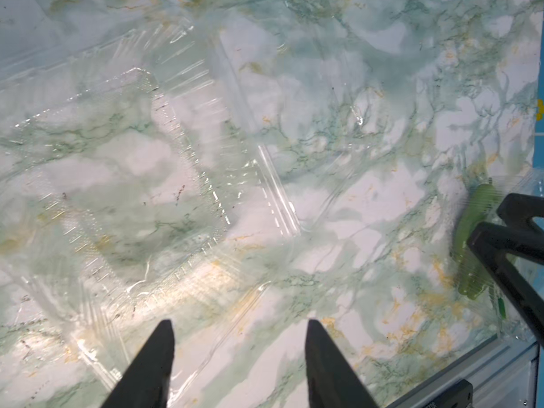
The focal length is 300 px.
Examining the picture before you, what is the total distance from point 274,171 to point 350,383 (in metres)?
0.195

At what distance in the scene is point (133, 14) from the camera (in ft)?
0.577

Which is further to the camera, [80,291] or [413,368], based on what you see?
[413,368]

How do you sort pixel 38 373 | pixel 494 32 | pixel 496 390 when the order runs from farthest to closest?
pixel 496 390 > pixel 494 32 > pixel 38 373

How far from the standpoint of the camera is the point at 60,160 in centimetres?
17.1

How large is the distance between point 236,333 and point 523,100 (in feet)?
1.653

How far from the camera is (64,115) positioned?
167mm

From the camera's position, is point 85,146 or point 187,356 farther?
point 187,356

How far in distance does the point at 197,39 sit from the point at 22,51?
0.110 m

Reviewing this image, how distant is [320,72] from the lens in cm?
26.7

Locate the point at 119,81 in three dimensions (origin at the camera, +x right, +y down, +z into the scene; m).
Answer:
(-0.101, -0.076, 0.180)

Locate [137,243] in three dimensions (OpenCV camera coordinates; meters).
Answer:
(-0.097, 0.026, 0.207)

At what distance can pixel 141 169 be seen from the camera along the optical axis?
198 mm

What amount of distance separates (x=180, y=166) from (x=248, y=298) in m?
0.124

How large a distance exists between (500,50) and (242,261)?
1.412ft

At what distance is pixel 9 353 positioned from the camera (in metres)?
0.178

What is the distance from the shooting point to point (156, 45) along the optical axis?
0.615 feet

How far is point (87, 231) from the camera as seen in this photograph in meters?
0.188

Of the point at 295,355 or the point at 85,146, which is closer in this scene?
the point at 85,146

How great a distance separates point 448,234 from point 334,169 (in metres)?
0.213

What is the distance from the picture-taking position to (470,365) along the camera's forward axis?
0.497 meters

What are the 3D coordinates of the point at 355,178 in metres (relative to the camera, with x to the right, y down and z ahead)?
(0.081, -0.026, 0.314)

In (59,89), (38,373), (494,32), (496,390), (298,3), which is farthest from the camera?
(496,390)
